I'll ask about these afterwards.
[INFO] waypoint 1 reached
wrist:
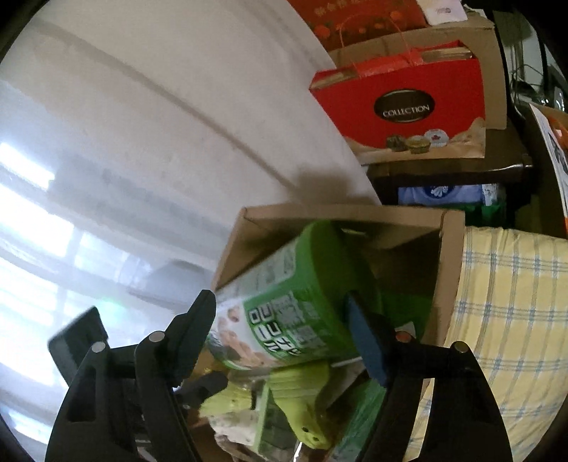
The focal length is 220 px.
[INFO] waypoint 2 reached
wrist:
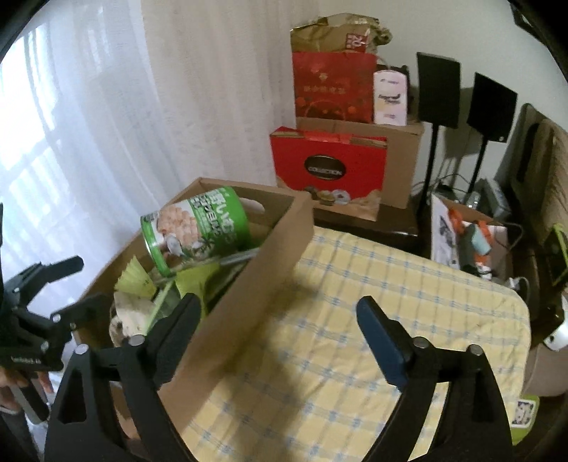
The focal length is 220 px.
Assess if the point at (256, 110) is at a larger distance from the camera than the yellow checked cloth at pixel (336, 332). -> Yes.
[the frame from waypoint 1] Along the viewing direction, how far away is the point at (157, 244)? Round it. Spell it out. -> Twenty-five centimetres.
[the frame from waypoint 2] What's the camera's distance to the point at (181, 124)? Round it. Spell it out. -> Thirty centimetres.
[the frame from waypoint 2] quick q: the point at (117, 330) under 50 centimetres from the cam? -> Yes.
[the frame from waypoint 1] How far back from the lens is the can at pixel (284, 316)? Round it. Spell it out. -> Thirteen centimetres.
